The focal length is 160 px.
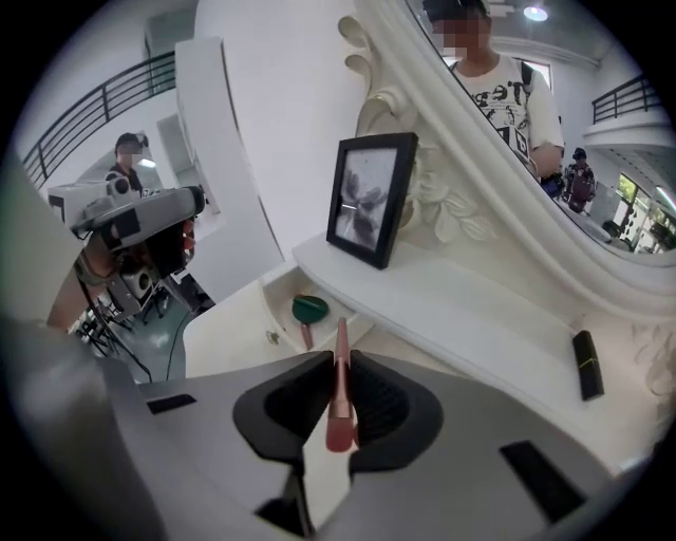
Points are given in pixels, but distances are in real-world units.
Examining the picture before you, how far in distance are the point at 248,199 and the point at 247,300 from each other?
2.637 feet

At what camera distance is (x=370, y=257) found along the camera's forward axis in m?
0.204

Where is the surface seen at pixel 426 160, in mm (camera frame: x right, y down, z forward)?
(96, -126, 146)

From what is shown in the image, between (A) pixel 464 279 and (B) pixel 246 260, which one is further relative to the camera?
(B) pixel 246 260

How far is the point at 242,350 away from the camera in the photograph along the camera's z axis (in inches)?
9.33

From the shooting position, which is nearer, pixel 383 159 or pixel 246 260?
pixel 383 159

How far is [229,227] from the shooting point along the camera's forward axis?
84.2cm

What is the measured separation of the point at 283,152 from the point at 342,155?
1.278ft

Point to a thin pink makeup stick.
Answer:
(341, 393)

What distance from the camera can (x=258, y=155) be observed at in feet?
1.959

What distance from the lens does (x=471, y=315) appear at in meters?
0.132

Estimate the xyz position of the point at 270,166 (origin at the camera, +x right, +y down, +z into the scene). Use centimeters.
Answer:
(-29.1, -43.6, 55.7)

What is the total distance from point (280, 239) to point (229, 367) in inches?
33.81

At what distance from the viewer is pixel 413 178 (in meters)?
0.168

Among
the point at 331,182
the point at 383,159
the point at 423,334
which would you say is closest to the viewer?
the point at 423,334

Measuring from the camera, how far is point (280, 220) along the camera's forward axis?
30.87 inches

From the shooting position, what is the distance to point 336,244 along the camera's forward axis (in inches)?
9.80

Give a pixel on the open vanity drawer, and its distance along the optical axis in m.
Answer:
(274,287), 0.250 m

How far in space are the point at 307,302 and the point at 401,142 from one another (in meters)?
0.245

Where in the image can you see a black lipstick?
(586, 364)
